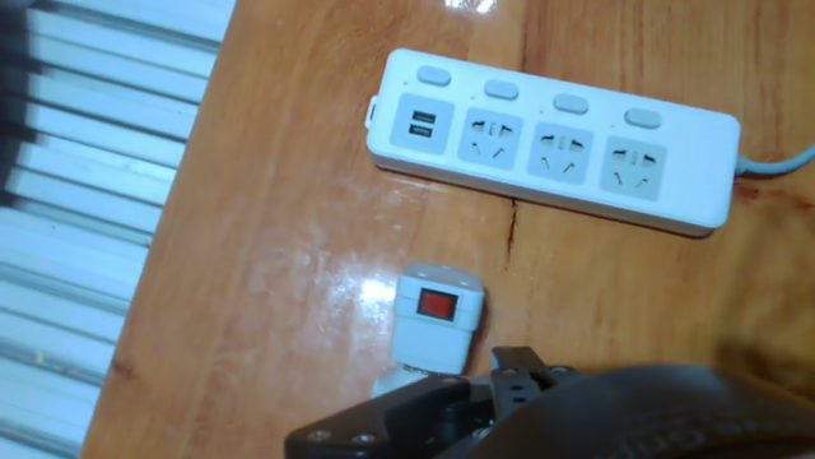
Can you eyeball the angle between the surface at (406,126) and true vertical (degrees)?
88 deg
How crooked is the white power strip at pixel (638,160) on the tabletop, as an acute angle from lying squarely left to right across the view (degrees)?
14 deg
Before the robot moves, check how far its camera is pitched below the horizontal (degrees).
78 deg
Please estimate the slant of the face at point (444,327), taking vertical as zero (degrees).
63 deg
